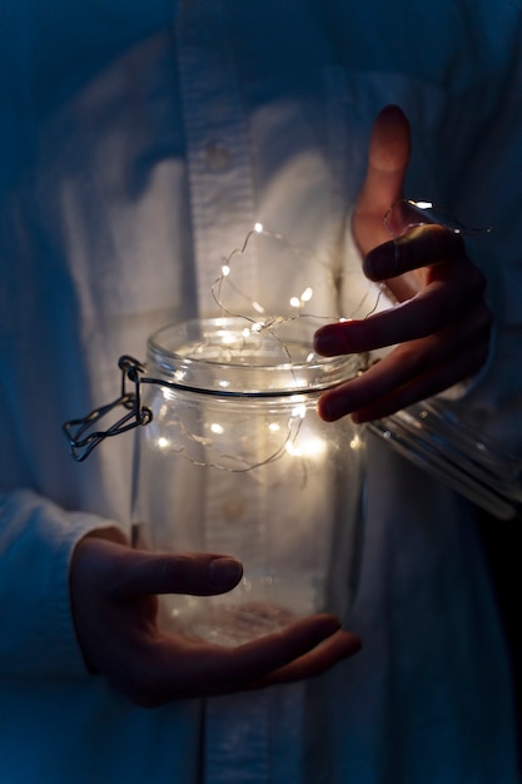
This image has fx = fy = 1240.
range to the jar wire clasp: 24.2 in
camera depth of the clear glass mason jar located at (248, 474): 24.7 in
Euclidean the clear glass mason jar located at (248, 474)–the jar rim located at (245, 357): 2.3 in
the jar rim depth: 24.6 in
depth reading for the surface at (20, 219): 25.0 in
